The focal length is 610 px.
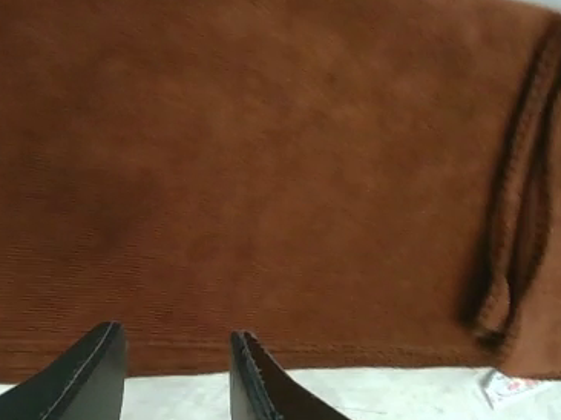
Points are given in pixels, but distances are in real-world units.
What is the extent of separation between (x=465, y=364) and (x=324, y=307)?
8.4cm

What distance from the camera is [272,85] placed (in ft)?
0.686

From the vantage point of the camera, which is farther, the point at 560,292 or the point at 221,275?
the point at 560,292

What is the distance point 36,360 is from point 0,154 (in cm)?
6.9

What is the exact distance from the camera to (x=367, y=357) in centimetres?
25.3

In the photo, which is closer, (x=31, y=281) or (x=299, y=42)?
(x=31, y=281)

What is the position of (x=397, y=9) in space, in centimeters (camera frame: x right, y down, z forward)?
(4.0, -6.9, 22.5)

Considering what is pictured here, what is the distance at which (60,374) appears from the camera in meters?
0.101

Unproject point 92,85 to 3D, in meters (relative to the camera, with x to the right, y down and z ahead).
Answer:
(-0.058, -0.038, 0.183)

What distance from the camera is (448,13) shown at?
0.770 feet

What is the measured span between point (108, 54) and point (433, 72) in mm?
120

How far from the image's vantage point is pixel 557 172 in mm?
264

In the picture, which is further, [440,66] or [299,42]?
[440,66]

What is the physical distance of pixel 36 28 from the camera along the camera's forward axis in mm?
173

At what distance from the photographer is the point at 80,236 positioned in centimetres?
19.1

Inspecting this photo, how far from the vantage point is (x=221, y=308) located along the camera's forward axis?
0.717 feet

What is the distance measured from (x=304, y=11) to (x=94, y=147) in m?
0.083

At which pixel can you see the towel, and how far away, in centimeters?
(213, 158), 20.5 centimeters
